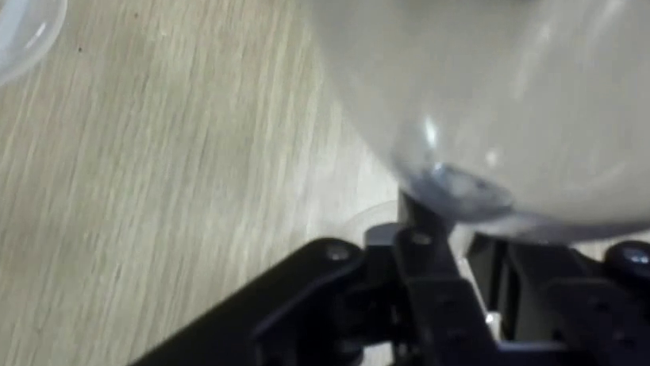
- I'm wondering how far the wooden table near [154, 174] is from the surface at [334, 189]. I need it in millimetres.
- approx 70 millimetres
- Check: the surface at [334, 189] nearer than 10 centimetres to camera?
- no
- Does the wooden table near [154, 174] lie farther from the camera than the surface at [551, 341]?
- yes
